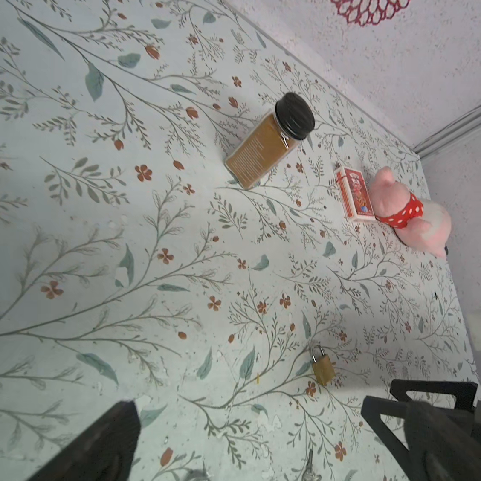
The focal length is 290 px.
Panning which way, left or right, would be sensible if you want the brass padlock centred in the shot?
right

With scissors working down from the picture's top, which of the silver key @ (311, 478) or the brass padlock do they reach first?
the brass padlock

If the hand sits mid-frame, which side of it, right or left, has less room to spare because of the brass padlock?
right

